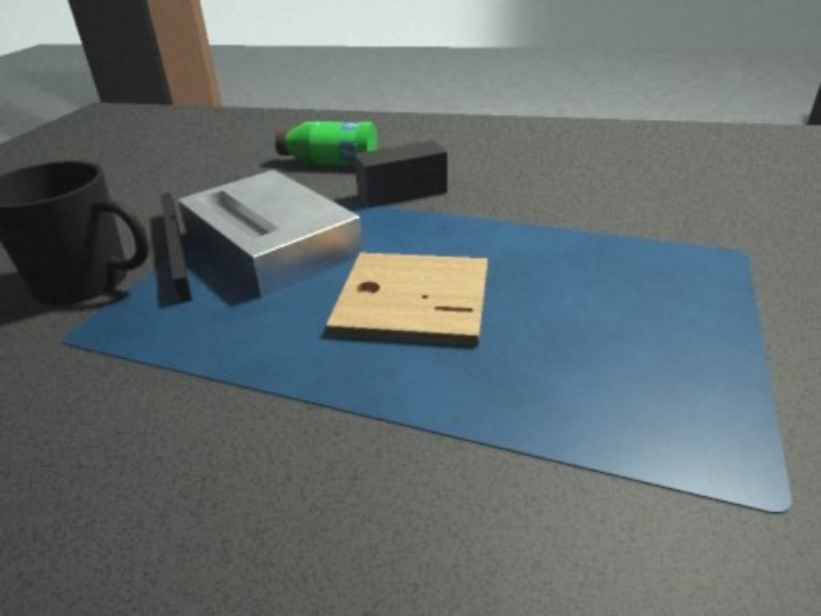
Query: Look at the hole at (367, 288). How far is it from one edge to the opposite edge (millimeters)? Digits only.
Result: 20
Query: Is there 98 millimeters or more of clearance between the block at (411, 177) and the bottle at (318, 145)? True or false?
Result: False
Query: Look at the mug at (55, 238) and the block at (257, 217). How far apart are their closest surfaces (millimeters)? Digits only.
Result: 57
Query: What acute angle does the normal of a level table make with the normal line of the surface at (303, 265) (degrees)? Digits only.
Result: 90
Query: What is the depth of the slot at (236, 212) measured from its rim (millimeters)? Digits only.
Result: 13
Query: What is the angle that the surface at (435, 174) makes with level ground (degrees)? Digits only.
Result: 90
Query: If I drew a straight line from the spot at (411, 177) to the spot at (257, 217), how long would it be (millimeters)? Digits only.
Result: 175
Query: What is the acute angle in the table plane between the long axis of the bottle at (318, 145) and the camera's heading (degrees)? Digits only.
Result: 79
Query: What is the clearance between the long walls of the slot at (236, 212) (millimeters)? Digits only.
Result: 26
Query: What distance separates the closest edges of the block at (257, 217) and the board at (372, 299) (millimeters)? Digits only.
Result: 10
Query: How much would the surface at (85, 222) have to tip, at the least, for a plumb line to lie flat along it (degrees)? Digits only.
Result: 5
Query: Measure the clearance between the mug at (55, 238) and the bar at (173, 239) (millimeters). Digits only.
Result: 18
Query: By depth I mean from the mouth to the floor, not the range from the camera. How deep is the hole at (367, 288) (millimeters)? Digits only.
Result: 8
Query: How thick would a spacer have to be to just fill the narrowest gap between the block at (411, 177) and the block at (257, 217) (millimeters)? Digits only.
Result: 63
